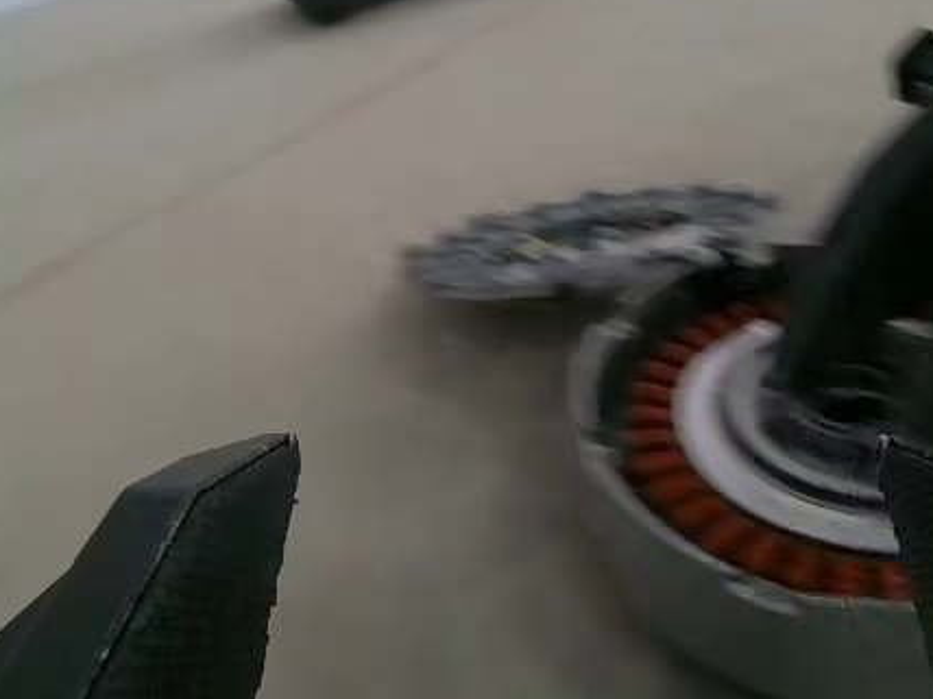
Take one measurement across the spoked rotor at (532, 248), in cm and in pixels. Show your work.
Actual span ≈ 8.6 cm
Opposite edges: (404, 257), (750, 233)
Span in pixels = sqrt((750 - 404)^2 + (257 - 233)^2) = 347 px
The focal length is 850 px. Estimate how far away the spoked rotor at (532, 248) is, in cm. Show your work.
Distance from the camera = focal length * actual span / span in pixels = 850 * 8.6 / 347 = 21.1 cm
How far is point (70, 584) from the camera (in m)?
0.064
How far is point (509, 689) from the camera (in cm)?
12.8
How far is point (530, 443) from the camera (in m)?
0.172
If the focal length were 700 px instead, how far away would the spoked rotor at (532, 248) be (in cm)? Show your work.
Distance from the camera = focal length * actual span / span in pixels = 700 * 8.6 / 347 = 17.3 cm
